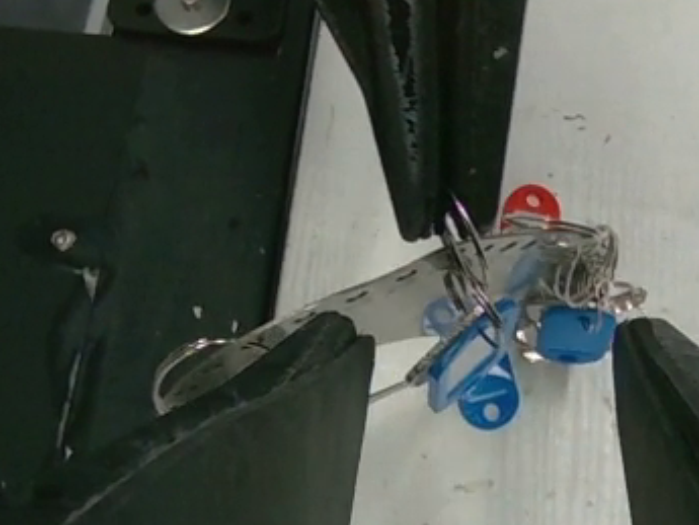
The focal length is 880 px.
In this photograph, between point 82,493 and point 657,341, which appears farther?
point 657,341

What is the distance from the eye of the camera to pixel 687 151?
0.342m

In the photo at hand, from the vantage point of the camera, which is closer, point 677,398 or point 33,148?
point 677,398

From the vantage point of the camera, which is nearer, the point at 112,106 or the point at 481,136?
the point at 481,136

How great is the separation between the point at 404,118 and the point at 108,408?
23.2 centimetres

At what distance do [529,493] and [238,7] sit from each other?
8.86 inches

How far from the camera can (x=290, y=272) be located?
1.119 feet

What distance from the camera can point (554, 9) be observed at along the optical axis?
366 millimetres

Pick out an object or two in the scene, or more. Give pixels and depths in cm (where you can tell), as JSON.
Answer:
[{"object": "keyring", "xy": [464, 236]}, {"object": "red tag", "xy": [525, 201]}, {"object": "black base plate", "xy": [59, 250], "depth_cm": 35.0}, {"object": "keys", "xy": [576, 331]}]

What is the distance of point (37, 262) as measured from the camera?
0.349m

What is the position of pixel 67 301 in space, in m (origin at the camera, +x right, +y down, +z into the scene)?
(-0.100, 0.014, 0.344)

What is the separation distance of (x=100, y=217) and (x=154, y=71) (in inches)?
2.51

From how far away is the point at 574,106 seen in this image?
352 mm

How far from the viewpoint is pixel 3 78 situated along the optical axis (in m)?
0.374

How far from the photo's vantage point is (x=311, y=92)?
0.364 m

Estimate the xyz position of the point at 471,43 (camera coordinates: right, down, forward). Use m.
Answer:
(0.017, -0.031, 0.123)

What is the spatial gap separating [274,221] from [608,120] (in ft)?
0.459

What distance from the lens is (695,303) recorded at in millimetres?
323
